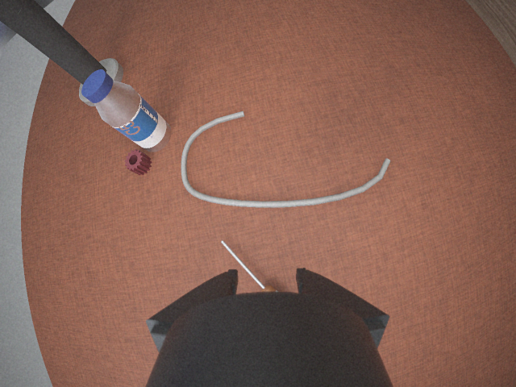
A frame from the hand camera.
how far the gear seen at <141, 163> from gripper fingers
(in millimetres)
approx. 214mm
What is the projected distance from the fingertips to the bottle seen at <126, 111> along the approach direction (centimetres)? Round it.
approx. 10cm
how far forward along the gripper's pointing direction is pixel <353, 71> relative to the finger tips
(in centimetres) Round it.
approx. 20cm
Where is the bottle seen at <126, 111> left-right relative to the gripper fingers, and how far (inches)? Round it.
left by 5in
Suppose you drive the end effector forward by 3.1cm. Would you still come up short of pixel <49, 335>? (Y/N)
Y
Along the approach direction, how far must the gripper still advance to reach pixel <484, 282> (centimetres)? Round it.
approx. 5cm
